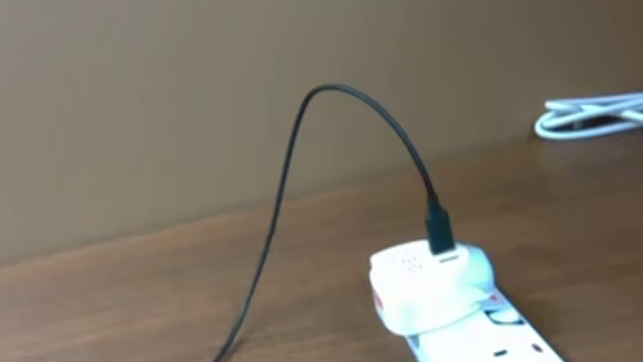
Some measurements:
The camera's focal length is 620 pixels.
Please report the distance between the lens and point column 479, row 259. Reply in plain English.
36.6 centimetres, roughly.
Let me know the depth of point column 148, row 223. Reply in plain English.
The camera is 62.7 centimetres from point column 148, row 223.
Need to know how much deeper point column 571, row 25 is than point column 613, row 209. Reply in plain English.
My estimate is 12.5 centimetres.
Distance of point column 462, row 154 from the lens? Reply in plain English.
I'd estimate 64.8 centimetres.
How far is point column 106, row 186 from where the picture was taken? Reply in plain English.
That's 60.5 centimetres.
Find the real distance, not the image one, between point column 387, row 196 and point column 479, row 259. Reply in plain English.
I'd say 23.0 centimetres.
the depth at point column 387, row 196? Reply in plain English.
59.2 centimetres from the camera.
